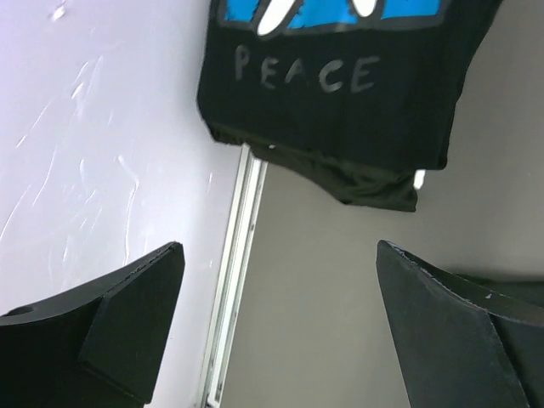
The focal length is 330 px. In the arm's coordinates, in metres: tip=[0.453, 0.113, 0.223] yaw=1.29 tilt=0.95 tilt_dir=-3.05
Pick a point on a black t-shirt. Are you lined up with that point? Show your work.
Black t-shirt: pixel (337, 82)
Where the gripper would land if lowered straight down: (372, 222)
Error right in the picture ≈ -0.014 m
Error up in the picture ≈ 0.117 m
Picture right, in the arm's axes = (cos(yaw), sin(yaw)) = (cos(1.29), sin(1.29)) = (0.277, 0.961)
Picture up, in the arm's axes = (-sin(yaw), cos(yaw)) = (-0.961, 0.277)
Move = error right × picture right + error up × picture up = -0.014 × (0.277, 0.961) + 0.117 × (-0.961, 0.277) = (-0.116, 0.019) m
New position = tip + move = (0.453, 0.113) + (-0.116, 0.019) = (0.337, 0.132) m
Length of the move = √((-0.116)² + 0.019²) = 0.118 m
Lined up (within 0.02 m)? 0.118 ≥ 0.02, so no
